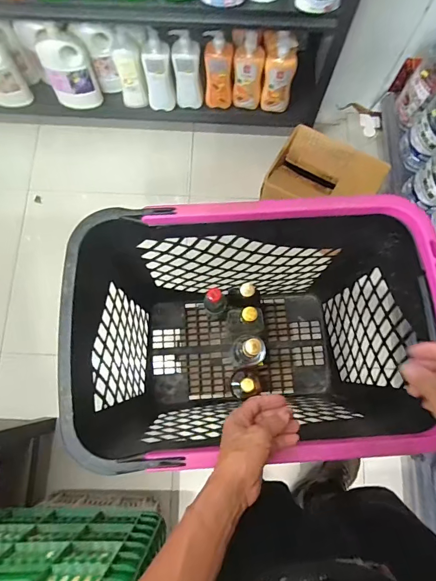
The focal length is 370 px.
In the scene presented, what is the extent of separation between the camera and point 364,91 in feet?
4.452

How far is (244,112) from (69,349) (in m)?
1.154

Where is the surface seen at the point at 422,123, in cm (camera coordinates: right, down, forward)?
(61.7, -50.3, 112.0)

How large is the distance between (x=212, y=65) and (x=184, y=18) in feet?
0.489

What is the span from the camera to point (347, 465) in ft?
3.635

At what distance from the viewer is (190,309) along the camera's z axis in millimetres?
997

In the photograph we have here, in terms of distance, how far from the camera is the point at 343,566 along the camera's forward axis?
36.7 cm

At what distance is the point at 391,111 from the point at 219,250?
1.015 m

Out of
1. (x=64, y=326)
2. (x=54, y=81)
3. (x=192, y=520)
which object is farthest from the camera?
(x=54, y=81)

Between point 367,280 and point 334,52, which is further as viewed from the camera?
point 334,52

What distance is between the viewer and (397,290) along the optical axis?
645 millimetres

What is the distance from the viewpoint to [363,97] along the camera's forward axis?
138.1cm

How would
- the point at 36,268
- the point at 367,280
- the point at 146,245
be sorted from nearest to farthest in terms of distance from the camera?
the point at 146,245
the point at 367,280
the point at 36,268

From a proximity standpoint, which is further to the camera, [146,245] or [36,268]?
[36,268]

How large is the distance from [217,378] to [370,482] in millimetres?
636

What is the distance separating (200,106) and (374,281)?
929 millimetres

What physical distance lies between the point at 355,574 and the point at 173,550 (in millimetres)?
179

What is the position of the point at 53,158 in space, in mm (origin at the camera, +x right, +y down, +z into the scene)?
(-596, -478, 1351)

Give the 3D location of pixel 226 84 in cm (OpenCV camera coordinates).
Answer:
(2.8, -66.6, 120.2)

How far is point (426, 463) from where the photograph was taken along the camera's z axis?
3.414 ft

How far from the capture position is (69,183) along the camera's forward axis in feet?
4.531

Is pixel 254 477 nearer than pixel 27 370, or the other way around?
pixel 254 477

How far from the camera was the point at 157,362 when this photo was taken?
0.956 metres
